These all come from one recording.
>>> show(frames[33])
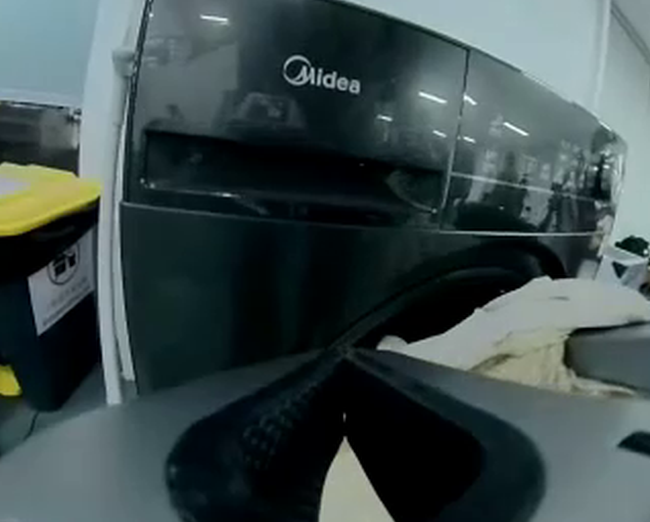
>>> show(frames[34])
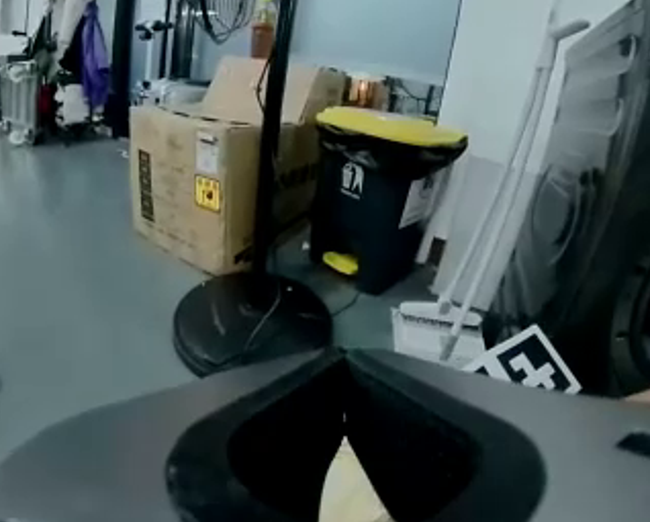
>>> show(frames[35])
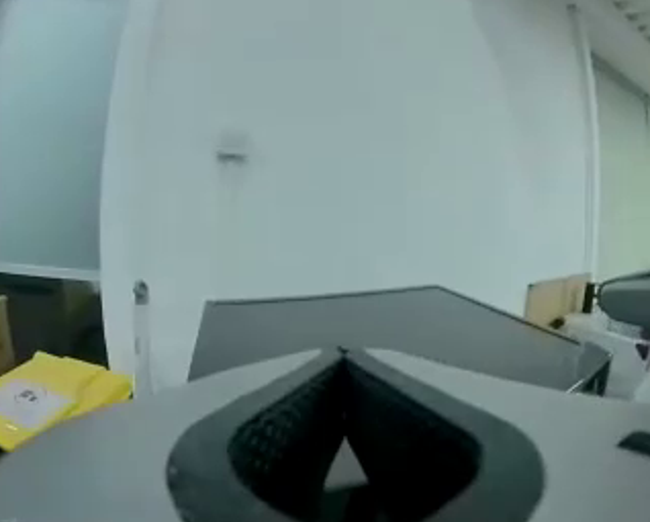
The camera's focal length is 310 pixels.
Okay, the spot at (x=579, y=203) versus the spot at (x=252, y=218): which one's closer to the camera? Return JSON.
{"result": "spot at (x=252, y=218)"}

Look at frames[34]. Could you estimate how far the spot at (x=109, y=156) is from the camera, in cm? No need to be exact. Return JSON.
{"result_cm": 185}

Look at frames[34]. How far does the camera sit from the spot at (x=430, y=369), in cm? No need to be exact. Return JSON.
{"result_cm": 9}

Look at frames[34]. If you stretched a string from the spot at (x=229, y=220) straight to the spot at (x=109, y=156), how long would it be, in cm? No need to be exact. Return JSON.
{"result_cm": 171}

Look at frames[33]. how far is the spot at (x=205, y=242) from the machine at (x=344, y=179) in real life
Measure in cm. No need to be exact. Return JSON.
{"result_cm": 9}

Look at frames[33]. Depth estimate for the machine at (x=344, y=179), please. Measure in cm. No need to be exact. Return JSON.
{"result_cm": 18}

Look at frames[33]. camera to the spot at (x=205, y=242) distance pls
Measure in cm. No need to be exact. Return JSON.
{"result_cm": 17}

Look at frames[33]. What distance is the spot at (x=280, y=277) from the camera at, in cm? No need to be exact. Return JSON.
{"result_cm": 19}

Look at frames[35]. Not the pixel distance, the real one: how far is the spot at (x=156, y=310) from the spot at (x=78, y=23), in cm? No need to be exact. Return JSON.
{"result_cm": 121}

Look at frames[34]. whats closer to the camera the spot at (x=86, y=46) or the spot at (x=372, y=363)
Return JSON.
{"result": "spot at (x=372, y=363)"}

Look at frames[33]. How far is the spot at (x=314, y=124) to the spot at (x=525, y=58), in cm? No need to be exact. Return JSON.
{"result_cm": 144}

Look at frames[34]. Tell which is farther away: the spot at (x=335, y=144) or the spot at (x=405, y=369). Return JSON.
{"result": "spot at (x=335, y=144)"}

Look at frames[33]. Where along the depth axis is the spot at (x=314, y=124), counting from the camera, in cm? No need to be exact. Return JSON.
{"result_cm": 16}

